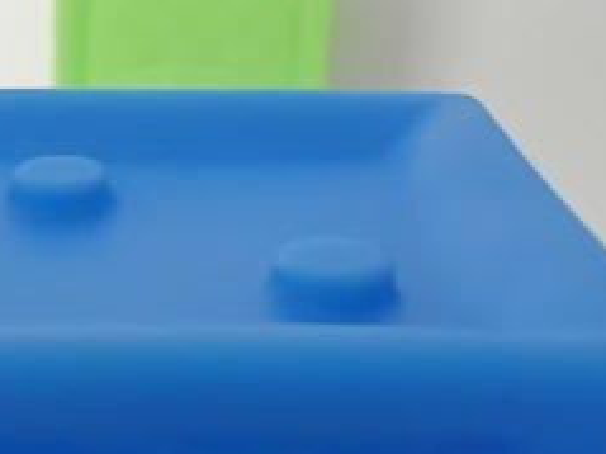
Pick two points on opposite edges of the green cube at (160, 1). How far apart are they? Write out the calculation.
Physical size ≈ 5.3 cm
Edges: (57, 1), (330, 1)
Size in the image = 330 − 57 = 273 px
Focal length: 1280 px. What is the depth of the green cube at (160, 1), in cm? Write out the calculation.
Distance = focal length × physical size / size in the image = 1280 × 5.3 / 273 = 24.8 cm
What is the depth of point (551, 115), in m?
0.309
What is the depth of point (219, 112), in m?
0.105
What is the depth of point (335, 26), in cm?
30.3
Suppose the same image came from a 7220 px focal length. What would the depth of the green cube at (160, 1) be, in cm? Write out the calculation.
Distance = focal length × physical size / size in the image = 7220 × 5.3 / 273 = 140.2 cm
